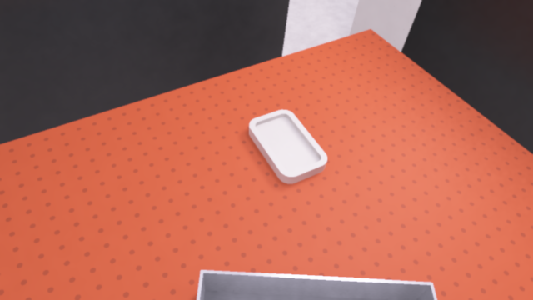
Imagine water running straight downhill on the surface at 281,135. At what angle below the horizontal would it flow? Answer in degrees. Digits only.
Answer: 0
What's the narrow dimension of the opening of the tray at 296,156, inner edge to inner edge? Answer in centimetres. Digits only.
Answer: 6
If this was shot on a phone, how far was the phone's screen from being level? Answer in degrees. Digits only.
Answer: 41
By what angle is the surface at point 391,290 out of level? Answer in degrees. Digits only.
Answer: 90
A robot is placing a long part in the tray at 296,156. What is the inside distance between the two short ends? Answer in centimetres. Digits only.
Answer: 11
